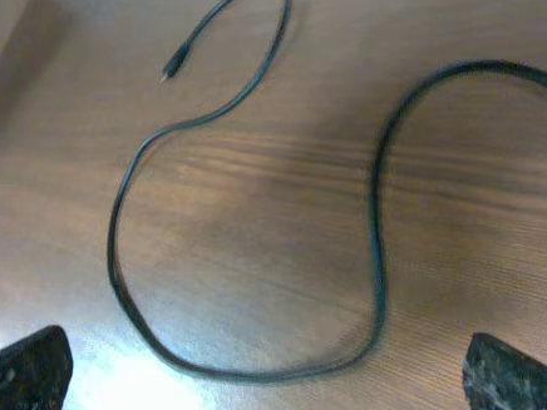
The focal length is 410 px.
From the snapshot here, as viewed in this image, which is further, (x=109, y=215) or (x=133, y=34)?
(x=133, y=34)

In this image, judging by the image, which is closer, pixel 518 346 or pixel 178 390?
pixel 518 346

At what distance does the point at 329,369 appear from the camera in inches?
8.94

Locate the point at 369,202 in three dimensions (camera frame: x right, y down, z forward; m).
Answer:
(0.058, -0.002, 0.246)

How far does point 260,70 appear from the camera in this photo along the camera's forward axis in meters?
0.346

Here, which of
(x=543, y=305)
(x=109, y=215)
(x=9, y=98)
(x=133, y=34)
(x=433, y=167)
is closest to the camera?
(x=543, y=305)

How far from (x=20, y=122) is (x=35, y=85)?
0.220 ft

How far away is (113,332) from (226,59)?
265 mm

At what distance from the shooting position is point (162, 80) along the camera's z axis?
43.6cm

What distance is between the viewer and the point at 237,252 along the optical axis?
294 mm

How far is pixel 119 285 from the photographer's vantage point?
362mm

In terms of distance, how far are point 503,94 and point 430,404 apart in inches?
6.53

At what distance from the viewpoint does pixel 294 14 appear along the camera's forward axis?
34.8 centimetres

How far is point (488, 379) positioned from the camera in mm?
86

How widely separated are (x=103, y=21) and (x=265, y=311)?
0.531 metres

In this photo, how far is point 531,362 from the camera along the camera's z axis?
0.077 m

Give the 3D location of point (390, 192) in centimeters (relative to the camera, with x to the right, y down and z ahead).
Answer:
(6.9, -0.7, 24.1)
